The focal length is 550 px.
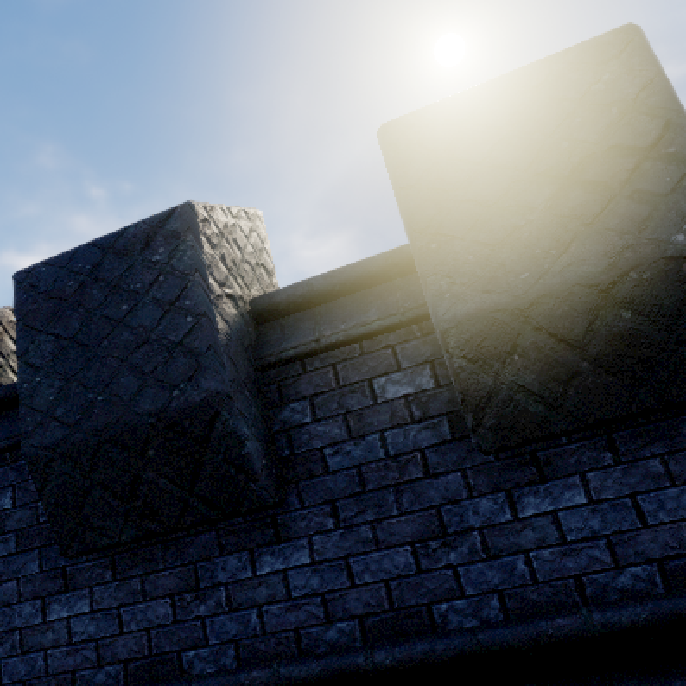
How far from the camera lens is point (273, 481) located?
312cm

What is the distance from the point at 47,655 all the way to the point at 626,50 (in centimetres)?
471

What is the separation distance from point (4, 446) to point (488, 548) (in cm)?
322

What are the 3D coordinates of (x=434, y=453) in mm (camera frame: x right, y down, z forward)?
(492, 592, 3038)

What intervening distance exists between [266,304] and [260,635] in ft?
6.24

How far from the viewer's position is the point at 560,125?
2.66 metres

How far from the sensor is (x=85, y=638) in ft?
11.2

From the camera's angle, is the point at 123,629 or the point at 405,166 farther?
the point at 123,629

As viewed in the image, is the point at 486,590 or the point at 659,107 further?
the point at 486,590

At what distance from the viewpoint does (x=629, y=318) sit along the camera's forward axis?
2502mm

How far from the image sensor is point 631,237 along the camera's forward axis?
97.4 inches

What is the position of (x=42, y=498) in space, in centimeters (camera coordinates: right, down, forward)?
(-176, 90, 322)

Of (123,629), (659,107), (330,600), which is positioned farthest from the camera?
(123,629)

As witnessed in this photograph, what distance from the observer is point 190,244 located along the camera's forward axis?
3.13m

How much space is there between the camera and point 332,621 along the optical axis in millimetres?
3029

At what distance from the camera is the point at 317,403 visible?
3.28 meters

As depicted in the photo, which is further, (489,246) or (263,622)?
(263,622)

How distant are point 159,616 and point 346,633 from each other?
3.77 feet

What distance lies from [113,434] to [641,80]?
3.24 meters

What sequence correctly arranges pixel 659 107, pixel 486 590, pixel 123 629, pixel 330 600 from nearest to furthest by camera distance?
pixel 659 107, pixel 486 590, pixel 330 600, pixel 123 629

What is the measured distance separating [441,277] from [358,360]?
2.64 ft

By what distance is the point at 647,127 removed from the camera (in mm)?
2545

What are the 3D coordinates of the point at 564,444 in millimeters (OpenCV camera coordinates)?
(1119, 511, 2864)
